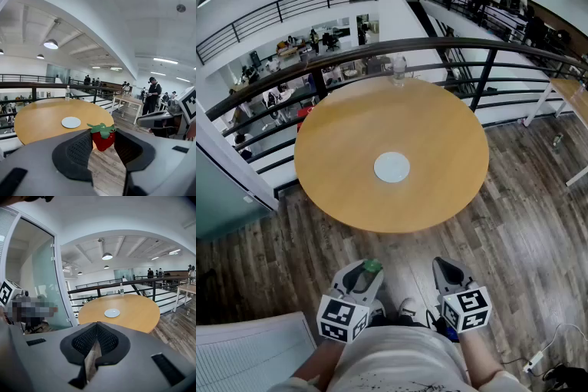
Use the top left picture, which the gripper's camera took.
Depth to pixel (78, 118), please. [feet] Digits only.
2.0

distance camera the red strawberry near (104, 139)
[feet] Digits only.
0.3

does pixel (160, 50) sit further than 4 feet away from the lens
yep

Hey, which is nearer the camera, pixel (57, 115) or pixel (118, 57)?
pixel (57, 115)

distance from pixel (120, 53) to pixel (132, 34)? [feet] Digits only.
4.7

